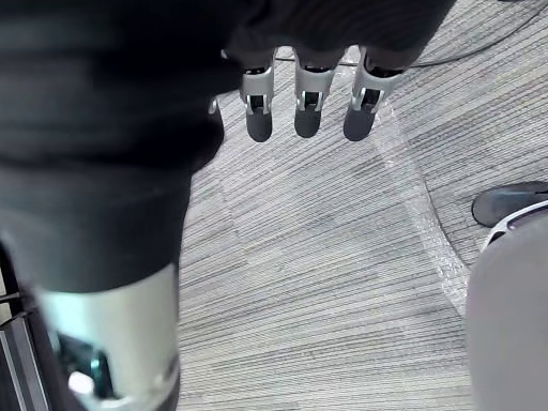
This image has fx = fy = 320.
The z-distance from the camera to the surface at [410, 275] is sixty-one centimetres.
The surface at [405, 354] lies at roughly sixty-two centimetres from the camera.
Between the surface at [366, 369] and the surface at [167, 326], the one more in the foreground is the surface at [167, 326].
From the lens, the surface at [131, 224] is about five centimetres away.
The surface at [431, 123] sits fifty-seven centimetres from the camera.
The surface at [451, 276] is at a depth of fifty-seven centimetres.
